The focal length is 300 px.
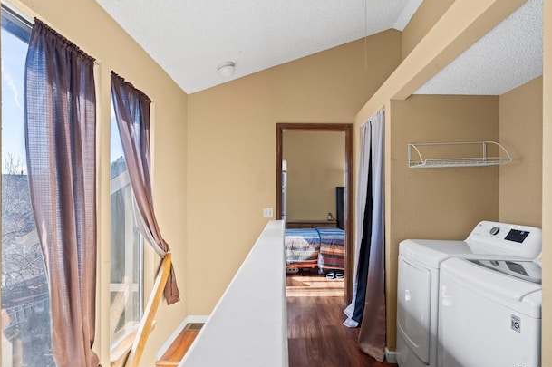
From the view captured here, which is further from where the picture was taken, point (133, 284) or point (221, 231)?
point (221, 231)

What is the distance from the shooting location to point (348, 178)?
3561 millimetres

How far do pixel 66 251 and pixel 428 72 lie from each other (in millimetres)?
2194

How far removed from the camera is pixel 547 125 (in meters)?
0.92

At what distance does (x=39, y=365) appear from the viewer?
149cm

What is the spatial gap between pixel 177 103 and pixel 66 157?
186cm

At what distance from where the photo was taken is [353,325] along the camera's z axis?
118 inches

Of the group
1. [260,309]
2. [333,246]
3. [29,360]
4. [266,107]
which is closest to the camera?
[260,309]

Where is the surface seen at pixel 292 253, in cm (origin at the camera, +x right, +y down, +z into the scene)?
(26, 110, 478)

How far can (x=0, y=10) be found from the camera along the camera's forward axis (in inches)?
48.2

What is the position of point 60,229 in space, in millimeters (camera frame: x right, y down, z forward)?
(-1023, 220, 1458)

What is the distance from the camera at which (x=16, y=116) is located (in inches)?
54.5

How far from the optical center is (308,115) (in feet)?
11.5

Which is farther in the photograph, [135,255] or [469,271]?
[135,255]

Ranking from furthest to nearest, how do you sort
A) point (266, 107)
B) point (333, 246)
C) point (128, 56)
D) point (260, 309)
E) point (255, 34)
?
point (333, 246), point (266, 107), point (255, 34), point (128, 56), point (260, 309)

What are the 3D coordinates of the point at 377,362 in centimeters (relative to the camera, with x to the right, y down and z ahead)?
(81, 142, 240)

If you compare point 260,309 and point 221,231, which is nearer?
point 260,309

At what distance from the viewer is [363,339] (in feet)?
8.41

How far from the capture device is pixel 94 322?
5.62ft

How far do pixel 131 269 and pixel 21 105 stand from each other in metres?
1.47

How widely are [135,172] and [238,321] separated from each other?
198 cm

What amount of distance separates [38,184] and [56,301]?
0.54 m

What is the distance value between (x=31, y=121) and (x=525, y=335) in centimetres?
214
